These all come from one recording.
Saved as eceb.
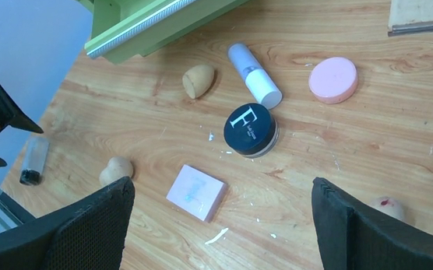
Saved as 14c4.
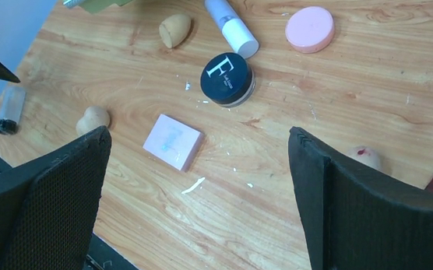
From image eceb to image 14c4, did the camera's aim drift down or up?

down

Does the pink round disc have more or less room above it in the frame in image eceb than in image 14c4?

more

